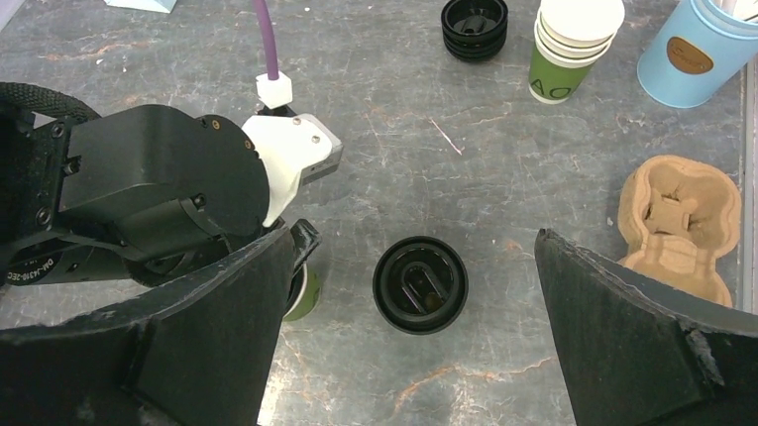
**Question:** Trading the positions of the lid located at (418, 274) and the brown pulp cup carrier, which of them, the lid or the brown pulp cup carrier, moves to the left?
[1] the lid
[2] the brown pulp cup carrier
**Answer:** 2

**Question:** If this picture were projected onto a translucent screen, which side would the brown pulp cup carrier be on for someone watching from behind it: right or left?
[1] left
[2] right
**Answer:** 1

